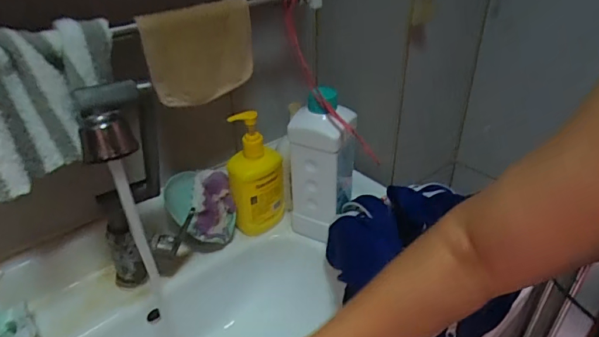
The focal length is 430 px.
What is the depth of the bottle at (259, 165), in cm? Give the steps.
Edges: (245, 111), (267, 231)
Real span ≈ 18.8 cm
Span in pixels = √((267 − 245)² + (231 − 111)²) = 122 px
Depth = focal length × real span / span in pixels = 430 × 18.8 / 122 = 66.3 cm
